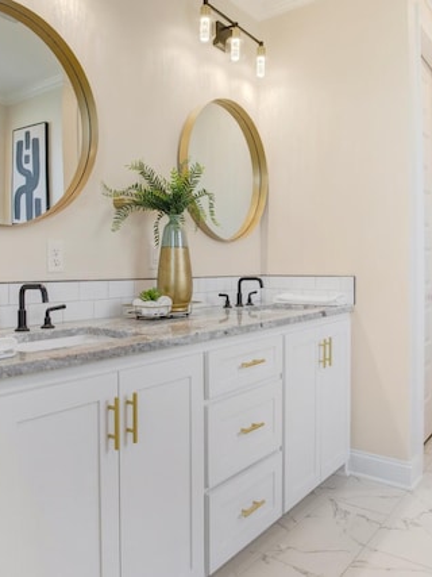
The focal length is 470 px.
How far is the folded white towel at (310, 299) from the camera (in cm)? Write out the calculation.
Edges: (275, 298), (345, 300)
True size ≈ 36.1 cm
Size in the image = √((345 − 275)² + (300 − 298)²) = 70 px
Distance from the camera = focal length × true size ÷ size in the image = 470 × 36.1 ÷ 70 = 242.4 cm
